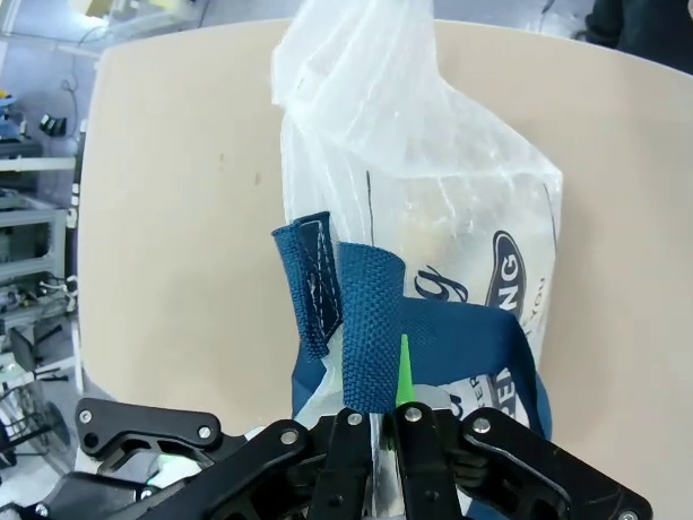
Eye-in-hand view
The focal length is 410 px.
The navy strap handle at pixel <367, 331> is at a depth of 4.2 in.
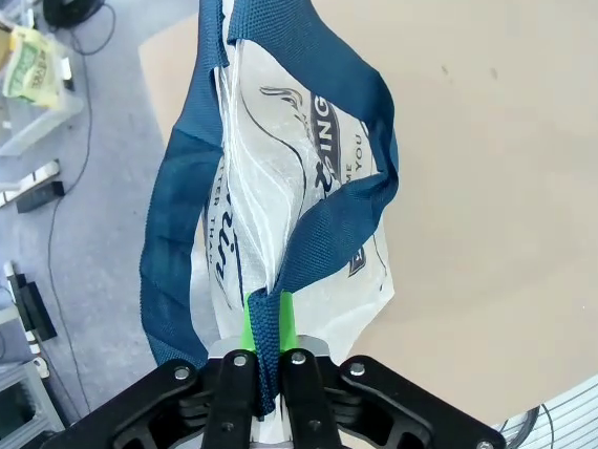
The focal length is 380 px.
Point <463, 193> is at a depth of 14.7 in.
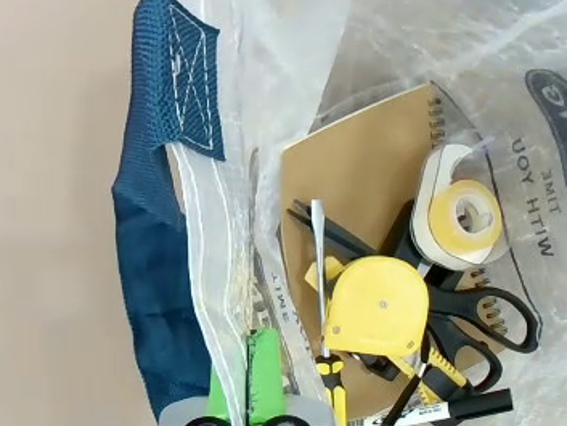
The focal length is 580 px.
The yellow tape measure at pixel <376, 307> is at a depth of 12.6 in.
